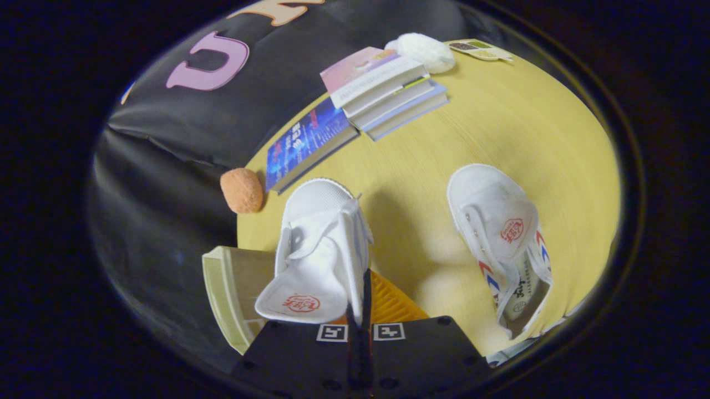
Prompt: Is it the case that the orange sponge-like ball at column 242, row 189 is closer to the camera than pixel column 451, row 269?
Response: Nope.

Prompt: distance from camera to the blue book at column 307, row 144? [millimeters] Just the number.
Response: 354

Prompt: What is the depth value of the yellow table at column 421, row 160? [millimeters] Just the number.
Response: 256

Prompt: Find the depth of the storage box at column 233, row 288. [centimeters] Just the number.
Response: 15.8

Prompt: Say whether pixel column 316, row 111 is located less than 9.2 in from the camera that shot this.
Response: Nope.

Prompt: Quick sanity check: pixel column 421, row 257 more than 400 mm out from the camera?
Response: Nope.

